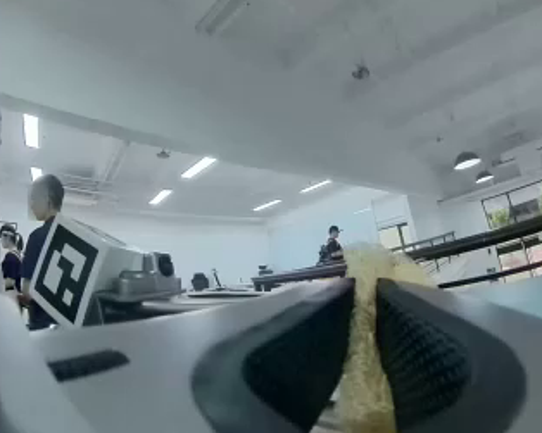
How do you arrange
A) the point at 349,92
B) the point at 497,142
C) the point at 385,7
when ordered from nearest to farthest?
the point at 385,7 < the point at 349,92 < the point at 497,142

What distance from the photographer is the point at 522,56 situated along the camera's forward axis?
2451 millimetres

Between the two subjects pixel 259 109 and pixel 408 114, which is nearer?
pixel 259 109

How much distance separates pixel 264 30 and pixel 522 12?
3.61 meters

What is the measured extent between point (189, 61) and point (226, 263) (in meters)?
5.71

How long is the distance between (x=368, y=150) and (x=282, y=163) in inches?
79.18

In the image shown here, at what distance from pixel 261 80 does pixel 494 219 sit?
21.426 feet

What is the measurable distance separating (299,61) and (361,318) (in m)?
3.49

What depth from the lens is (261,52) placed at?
288.0 cm

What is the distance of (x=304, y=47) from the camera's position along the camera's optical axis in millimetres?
2846

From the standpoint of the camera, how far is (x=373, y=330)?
109 mm

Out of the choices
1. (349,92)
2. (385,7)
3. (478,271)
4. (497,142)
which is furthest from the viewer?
(478,271)

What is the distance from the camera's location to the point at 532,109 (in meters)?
3.58

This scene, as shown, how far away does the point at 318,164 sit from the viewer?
11.110ft

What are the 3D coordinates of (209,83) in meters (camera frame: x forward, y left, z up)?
(2.435, 0.668, 1.252)

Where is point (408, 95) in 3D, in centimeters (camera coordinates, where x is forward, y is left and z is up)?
(389.0, -240.9, 216.4)

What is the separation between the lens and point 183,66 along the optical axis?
7.395 ft

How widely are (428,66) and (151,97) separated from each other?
3.84 m

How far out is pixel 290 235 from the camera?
7.01 metres

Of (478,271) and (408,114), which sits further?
(478,271)

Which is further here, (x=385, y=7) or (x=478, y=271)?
(x=478, y=271)

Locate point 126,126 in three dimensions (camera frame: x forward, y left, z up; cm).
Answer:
(196.6, 114.7, 62.1)

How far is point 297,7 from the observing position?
7.521 ft
